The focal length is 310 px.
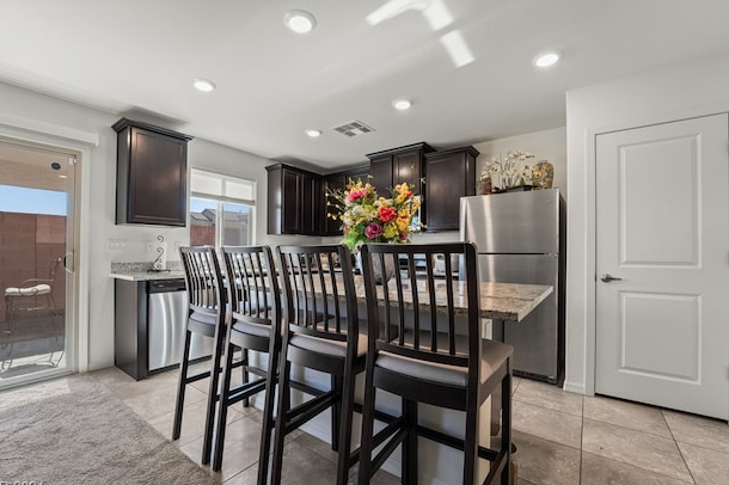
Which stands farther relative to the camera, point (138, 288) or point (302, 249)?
point (138, 288)

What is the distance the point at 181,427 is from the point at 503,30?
3234 mm

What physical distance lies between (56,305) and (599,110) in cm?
512

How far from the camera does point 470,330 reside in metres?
1.00

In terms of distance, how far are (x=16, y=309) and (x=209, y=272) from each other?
7.73 ft

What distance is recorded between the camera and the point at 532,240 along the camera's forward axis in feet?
9.50

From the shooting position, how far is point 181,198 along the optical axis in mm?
3399

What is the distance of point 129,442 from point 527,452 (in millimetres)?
2370

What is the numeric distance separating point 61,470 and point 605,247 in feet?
12.7

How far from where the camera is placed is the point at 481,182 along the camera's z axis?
3485 mm

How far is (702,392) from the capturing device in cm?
221

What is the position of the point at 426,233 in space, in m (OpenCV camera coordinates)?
(0.83, -0.12, 4.23)

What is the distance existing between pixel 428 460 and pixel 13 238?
372 centimetres

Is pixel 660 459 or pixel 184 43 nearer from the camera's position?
pixel 660 459

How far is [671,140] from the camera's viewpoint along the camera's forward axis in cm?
234

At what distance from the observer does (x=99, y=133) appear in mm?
3071

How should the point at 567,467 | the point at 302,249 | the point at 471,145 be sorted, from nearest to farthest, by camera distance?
the point at 302,249 < the point at 567,467 < the point at 471,145

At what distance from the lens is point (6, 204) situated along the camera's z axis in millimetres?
2631

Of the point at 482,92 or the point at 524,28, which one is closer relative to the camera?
the point at 524,28

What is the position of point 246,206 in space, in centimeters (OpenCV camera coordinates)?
(-172, -53, 452)

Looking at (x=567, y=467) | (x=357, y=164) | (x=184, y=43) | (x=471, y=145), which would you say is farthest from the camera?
(x=357, y=164)

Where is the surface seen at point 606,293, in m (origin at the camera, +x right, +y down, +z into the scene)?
(1.96, 0.42, 2.54)

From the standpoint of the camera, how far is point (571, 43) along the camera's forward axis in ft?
6.90
